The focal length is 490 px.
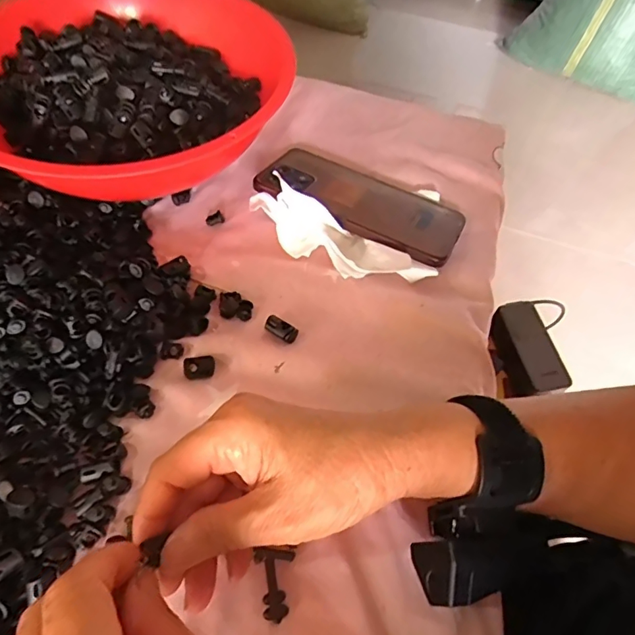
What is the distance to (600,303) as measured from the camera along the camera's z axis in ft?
3.348

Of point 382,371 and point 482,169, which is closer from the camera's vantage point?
point 382,371

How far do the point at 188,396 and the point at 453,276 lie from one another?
0.213 meters

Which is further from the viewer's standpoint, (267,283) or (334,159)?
(334,159)

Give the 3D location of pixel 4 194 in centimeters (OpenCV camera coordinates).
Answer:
(-21.9, -8.6, 34.2)

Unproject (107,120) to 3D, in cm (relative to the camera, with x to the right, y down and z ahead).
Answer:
(-14.7, -13.8, 34.3)

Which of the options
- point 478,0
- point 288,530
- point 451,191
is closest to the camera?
point 288,530

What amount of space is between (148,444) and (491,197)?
1.107ft

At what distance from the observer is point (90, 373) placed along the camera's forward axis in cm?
29.5

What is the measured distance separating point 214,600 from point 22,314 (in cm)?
19.7

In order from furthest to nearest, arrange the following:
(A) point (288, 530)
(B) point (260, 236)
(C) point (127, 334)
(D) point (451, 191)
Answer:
(D) point (451, 191) > (B) point (260, 236) > (C) point (127, 334) > (A) point (288, 530)

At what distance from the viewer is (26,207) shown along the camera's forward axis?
34.1 centimetres

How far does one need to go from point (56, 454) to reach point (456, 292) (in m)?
0.285

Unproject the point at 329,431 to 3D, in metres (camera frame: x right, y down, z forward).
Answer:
(0.005, 0.053, 0.227)

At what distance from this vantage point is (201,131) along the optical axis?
1.198 feet

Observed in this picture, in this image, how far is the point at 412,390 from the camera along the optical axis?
0.321 meters

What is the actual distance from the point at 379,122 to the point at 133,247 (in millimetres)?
261

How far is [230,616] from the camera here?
253 millimetres

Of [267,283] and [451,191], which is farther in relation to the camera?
[451,191]

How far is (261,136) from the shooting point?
1.427ft

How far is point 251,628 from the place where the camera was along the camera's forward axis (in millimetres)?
251

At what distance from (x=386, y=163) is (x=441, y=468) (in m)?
0.296

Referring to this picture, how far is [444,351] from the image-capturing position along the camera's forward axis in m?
0.337
